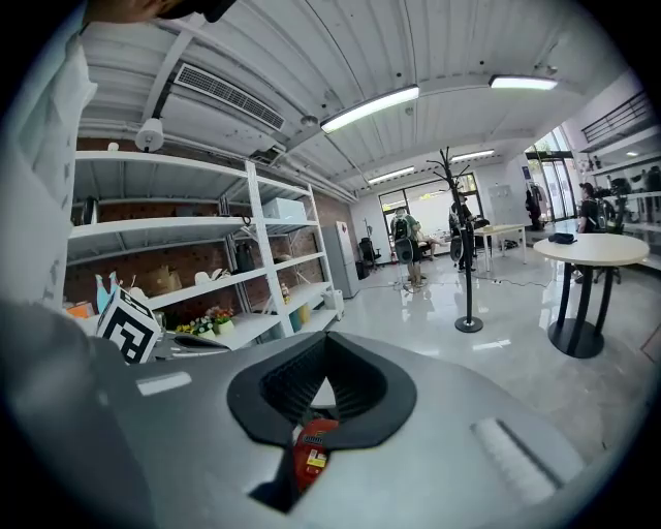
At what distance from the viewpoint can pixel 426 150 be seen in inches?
102.35

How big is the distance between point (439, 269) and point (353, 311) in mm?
2423

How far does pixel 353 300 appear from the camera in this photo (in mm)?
2799

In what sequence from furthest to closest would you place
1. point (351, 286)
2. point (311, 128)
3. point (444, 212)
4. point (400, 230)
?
point (444, 212)
point (351, 286)
point (400, 230)
point (311, 128)

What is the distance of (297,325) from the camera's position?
168.3cm

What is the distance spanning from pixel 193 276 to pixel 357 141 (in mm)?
3144

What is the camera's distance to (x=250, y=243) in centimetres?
176.5

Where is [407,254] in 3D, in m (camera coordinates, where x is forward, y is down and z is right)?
(2.452, -0.132, 1.316)

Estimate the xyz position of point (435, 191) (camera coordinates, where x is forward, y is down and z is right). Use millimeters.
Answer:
(4015, -2178, 3266)

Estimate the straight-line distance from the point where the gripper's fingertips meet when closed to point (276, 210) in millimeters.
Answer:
1580

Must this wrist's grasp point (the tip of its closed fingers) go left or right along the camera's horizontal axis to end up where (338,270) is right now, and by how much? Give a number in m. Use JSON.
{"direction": "right", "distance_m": 0.180}

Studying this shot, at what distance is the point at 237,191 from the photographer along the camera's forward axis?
134.5 cm

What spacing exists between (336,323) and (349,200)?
4.12m

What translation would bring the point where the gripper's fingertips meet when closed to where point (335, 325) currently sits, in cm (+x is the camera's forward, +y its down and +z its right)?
(188.6, 79.2, 9.1)

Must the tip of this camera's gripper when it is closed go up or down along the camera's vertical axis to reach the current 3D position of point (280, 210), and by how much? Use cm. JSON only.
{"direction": "up", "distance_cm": 58.1}

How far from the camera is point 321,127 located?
144.7cm

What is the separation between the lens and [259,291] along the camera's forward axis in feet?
5.84

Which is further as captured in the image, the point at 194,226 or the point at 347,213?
the point at 347,213

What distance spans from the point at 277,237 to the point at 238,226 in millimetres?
1046

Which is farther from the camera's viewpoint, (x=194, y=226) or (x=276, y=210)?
(x=276, y=210)

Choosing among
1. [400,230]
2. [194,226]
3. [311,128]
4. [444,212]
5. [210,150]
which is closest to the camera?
[194,226]

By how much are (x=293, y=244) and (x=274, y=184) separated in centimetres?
122.5

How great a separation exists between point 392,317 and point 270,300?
146.9 cm

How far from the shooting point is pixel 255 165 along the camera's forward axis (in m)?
1.91

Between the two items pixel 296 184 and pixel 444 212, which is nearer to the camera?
pixel 296 184

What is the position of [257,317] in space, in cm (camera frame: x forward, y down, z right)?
(125.2, 48.1, -61.9)

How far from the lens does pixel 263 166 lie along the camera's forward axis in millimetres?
2003
